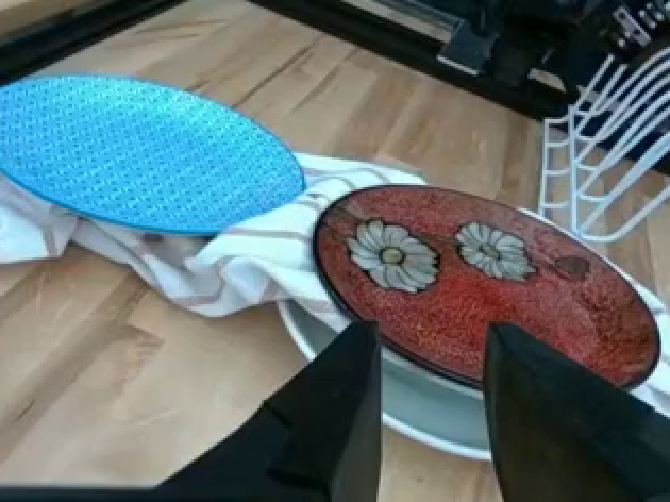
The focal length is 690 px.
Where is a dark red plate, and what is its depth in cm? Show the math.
Pixel: (441, 262)
Endpoints: (317, 222), (653, 367)
Apparent size = sqrt((653 - 317)^2 + (367 - 222)^2) = 366 px
Actual size ≈ 20.3 cm
Depth = focal length * actual size / apparent size = 690 * 20.3 / 366 = 38.3 cm
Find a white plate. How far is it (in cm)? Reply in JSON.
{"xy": [430, 407], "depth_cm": 38.2}
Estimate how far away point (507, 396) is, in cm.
9.1
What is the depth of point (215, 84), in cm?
63.2
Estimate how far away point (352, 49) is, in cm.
79.7
